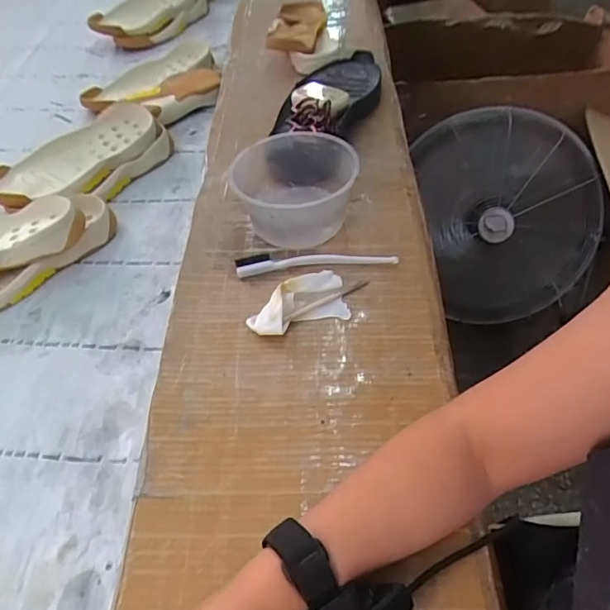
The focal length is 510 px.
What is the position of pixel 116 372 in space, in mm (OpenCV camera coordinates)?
(-189, 68, 518)

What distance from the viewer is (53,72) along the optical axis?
1034 millimetres

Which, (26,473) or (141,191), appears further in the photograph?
(141,191)

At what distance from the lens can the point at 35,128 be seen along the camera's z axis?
879mm

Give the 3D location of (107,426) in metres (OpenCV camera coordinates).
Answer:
(-0.184, 0.113, 0.480)

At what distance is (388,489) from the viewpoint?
338 mm

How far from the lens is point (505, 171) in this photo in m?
1.20

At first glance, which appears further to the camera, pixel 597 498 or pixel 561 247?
pixel 561 247

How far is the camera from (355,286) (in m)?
0.53

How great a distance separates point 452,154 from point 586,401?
1.03 m

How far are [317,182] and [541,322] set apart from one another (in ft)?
2.92

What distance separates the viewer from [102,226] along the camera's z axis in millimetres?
657

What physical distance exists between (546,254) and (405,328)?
3.089 ft

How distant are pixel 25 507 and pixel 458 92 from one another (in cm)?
121.6

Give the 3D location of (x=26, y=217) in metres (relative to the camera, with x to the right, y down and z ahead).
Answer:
(-0.335, -0.105, 0.621)

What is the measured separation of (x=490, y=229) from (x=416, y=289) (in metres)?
0.70

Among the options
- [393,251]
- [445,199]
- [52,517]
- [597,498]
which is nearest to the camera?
[597,498]

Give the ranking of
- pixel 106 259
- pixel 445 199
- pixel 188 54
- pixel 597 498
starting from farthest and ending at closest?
pixel 445 199
pixel 188 54
pixel 106 259
pixel 597 498

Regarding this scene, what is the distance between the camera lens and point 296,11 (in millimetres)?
952

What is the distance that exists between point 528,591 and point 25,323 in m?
0.55

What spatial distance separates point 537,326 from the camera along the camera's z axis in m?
1.27

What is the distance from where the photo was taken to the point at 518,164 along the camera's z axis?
1196 mm

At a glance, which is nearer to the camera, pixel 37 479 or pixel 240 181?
pixel 37 479
